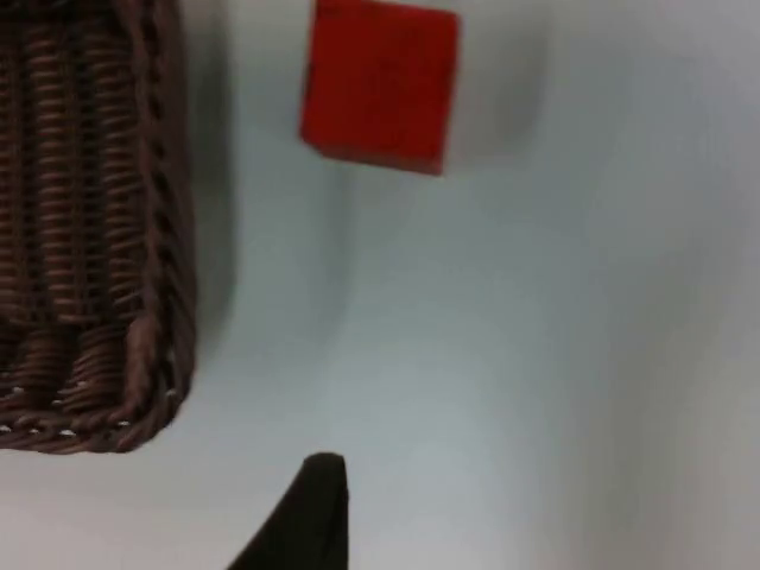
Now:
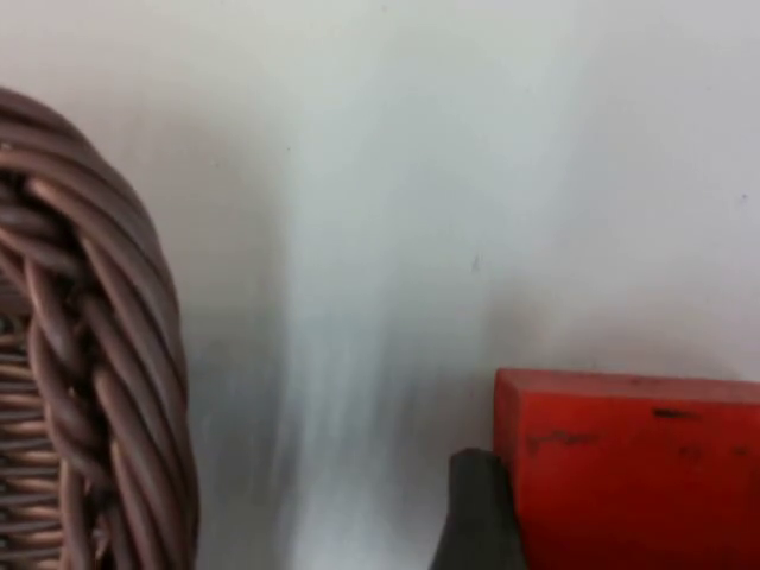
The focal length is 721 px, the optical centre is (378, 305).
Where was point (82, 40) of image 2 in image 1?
out of view
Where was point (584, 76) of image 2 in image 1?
out of view
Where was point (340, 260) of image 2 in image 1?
out of view
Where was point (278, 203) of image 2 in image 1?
out of view
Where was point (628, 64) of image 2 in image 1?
out of view
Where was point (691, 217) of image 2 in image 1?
out of view
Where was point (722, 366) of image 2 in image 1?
[474, 47]
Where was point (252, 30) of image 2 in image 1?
out of view
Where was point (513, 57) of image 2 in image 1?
out of view
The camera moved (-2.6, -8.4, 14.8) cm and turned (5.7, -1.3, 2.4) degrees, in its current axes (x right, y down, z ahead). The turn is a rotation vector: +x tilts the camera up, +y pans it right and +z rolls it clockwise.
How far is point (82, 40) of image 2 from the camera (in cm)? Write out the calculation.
Match in image 1: out of view, so can't triangulate
Depth ≈ 15.8 cm
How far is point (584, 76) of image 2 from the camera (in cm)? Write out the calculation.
Match in image 1: out of view, so can't triangulate
Depth ≈ 14.5 cm
